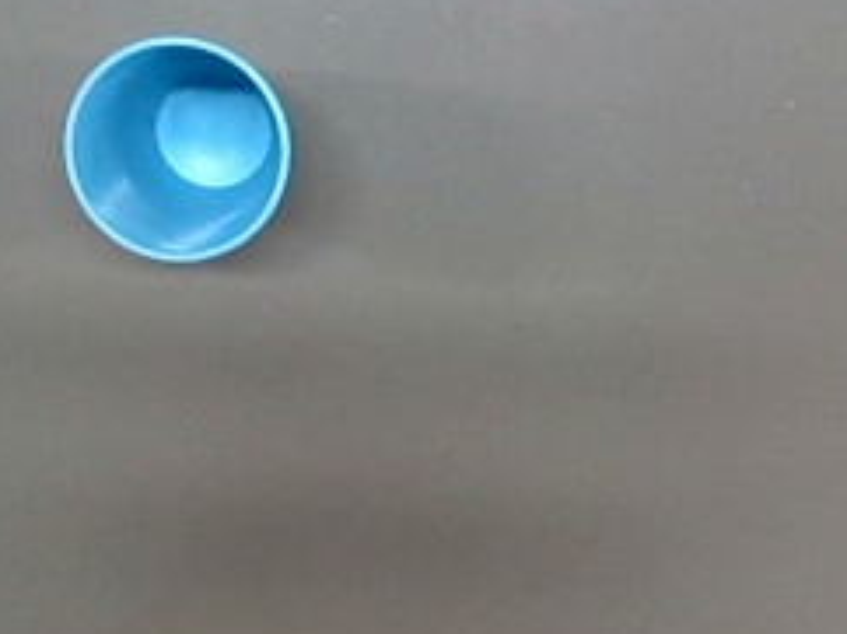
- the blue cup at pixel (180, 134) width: 88 millimetres
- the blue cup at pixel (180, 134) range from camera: 573 millimetres
